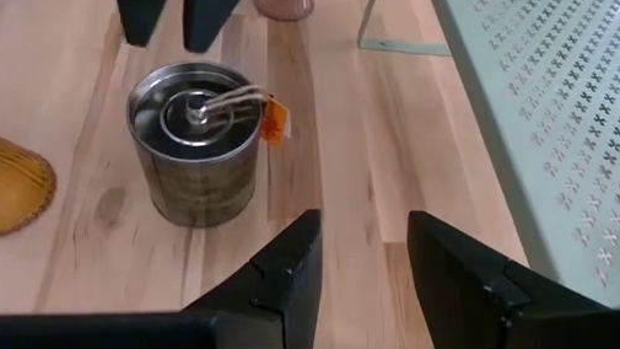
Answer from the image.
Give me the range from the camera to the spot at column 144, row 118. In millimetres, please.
226 mm

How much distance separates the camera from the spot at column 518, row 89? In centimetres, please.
19.7 cm

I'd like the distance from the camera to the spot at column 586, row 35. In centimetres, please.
23.7 cm

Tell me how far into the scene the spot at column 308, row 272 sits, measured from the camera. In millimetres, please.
79 mm

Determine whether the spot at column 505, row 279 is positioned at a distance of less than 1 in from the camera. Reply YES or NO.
NO

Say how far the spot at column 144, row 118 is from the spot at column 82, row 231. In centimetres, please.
10.7 cm

